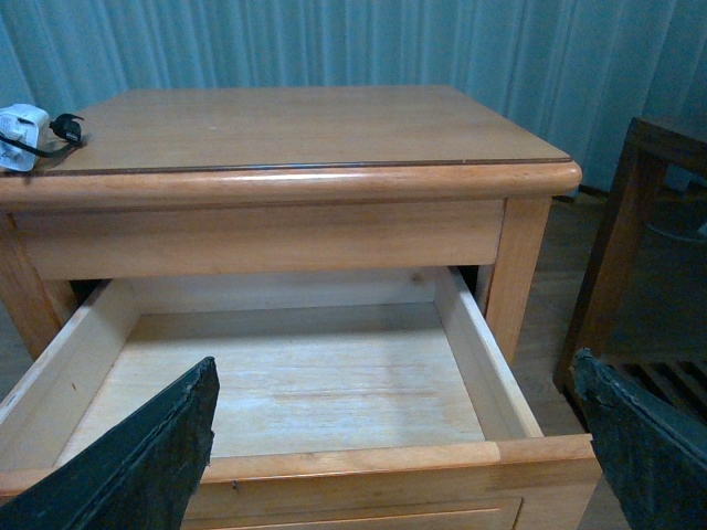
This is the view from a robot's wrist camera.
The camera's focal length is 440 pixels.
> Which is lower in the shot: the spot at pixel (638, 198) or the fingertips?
the fingertips
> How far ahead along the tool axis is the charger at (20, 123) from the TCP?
23.7 centimetres
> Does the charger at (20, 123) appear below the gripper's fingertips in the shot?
no
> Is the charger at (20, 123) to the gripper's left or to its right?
left
